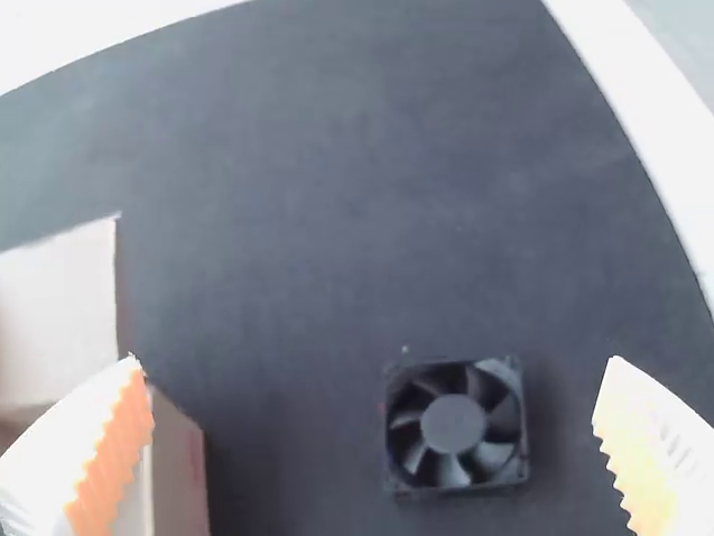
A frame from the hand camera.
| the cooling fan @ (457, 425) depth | 38.6 cm |
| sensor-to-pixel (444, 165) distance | 56.7 cm |
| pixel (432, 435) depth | 38.6 cm |
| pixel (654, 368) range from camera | 40.5 cm |
